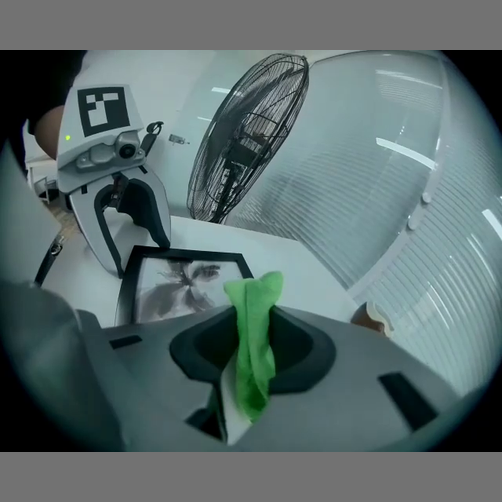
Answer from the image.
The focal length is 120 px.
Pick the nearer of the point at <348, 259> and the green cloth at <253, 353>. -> green cloth at <253, 353>
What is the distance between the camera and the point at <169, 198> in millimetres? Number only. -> 1366
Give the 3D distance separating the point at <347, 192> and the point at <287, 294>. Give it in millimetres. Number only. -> 444
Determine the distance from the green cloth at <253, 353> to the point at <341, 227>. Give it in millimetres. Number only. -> 468
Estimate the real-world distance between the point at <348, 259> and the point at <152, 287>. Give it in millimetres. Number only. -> 492
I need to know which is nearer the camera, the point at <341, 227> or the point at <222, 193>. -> point at <341, 227>
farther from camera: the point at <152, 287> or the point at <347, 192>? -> point at <347, 192>
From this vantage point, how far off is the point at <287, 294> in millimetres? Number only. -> 190
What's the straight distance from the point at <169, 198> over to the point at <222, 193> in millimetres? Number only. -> 1370
